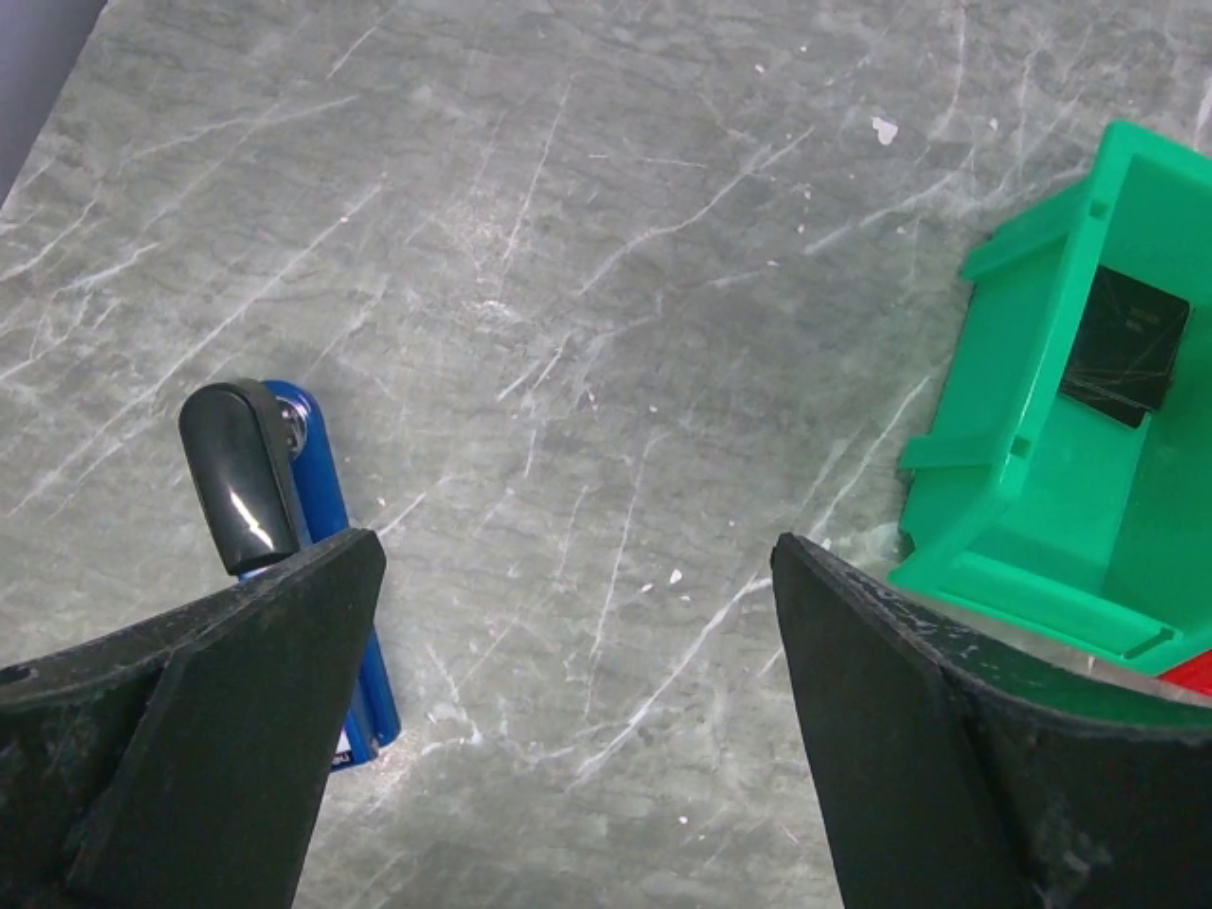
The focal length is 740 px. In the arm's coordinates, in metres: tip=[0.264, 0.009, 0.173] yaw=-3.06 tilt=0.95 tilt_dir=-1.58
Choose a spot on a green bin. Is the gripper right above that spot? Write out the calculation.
Green bin: at (1057, 519)
Spot straight below the gripper: (564, 534)
Error right in the picture: about 0.223 m
Error up in the picture: about 0.007 m
Picture right, in the arm's axes = (cos(yaw), sin(yaw)) = (cos(-3.06), sin(-3.06)) = (-0.997, -0.082)
Picture up, in the arm's axes = (-sin(yaw), cos(yaw)) = (0.082, -0.997)
Move = error right * picture right + error up * picture up = 0.223 * (-0.997, -0.082) + 0.007 * (0.082, -0.997) = (-0.222, -0.025) m
Target = tip + move = (0.264, 0.009) + (-0.222, -0.025) = (0.042, -0.016) m
Distance to move = sqrt((-0.222)^2 + (-0.025)^2) = 0.223 m
Lined up (within 0.02 m)? 0.223 >= 0.02, so no
